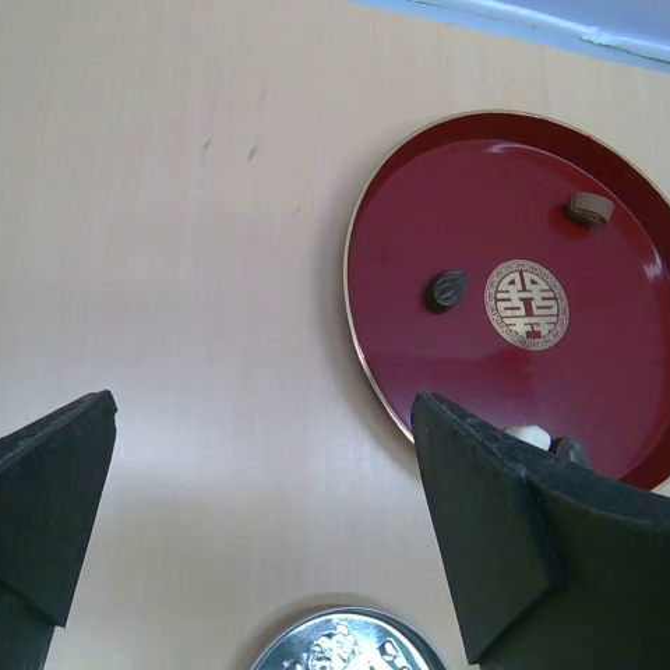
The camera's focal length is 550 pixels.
Input: Which way should the red plate seen at (582, 334) be pushed to move it toward the middle of the photo, right or left?
Output: Left.
Input: If the red plate seen at (582, 334) were pushed to the left in the image, would it end up nearer the photo's centre?
Output: Yes.
